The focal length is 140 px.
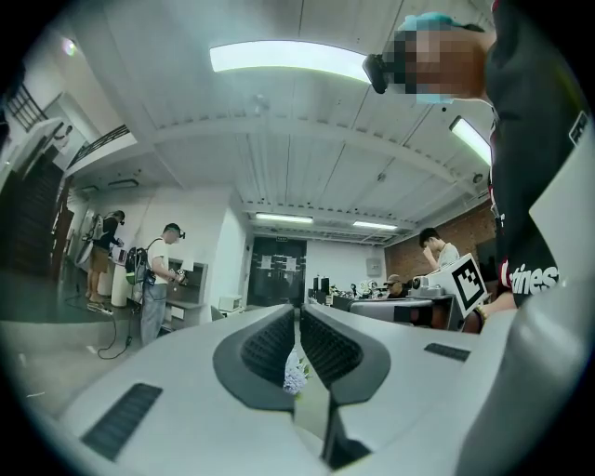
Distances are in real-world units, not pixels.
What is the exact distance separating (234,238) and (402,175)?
153.58 inches

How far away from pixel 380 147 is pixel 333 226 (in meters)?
3.301

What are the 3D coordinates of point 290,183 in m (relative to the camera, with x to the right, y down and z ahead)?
(-0.152, -1.127, 2.842)

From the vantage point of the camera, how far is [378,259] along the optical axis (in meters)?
5.623

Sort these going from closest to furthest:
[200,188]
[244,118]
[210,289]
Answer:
[244,118] < [210,289] < [200,188]

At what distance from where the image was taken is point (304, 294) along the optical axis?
4.891 metres

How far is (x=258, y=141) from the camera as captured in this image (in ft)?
6.108

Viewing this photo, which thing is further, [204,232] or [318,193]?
[318,193]

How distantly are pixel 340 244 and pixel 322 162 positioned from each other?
13.006 ft

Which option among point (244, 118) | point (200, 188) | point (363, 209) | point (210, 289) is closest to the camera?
point (244, 118)

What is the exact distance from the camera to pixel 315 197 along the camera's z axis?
3303 mm

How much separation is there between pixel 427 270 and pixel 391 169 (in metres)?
4.009

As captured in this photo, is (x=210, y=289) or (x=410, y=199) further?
(x=410, y=199)

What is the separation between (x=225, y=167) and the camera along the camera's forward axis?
2.365m

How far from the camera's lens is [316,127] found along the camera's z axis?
1553 mm

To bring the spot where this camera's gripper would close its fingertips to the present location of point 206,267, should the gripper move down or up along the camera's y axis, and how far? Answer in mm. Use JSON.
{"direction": "down", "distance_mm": 457}

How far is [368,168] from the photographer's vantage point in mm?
2274

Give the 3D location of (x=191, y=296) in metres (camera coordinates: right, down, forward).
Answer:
(-1.709, 0.956, 1.861)

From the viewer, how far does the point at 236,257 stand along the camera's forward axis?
11.118ft

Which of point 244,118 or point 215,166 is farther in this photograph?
point 215,166

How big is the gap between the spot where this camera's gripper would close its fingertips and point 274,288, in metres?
5.152

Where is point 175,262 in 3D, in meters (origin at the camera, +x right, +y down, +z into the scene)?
(-2.179, 0.456, 2.017)

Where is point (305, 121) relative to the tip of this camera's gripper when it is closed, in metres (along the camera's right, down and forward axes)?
(0.092, -1.571, 1.422)

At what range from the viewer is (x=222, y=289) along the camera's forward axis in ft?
8.335

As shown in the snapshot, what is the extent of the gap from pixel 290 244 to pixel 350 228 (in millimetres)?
2339

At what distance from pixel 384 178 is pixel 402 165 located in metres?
0.462

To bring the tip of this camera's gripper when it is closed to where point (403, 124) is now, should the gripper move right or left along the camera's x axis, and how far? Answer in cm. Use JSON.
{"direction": "right", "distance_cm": 144.6}
